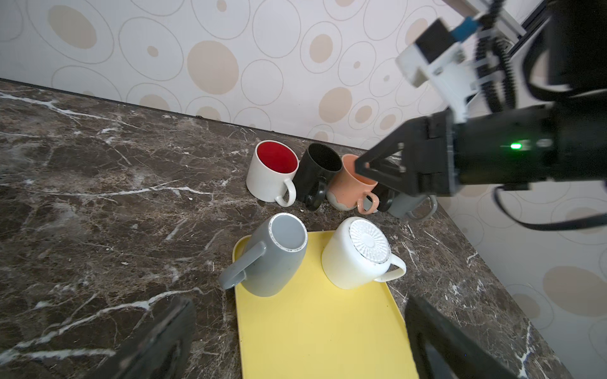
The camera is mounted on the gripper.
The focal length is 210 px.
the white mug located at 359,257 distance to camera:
0.302 m
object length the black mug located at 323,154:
0.124 m
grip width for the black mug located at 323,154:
0.067 m
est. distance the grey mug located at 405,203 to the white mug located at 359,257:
0.290 m
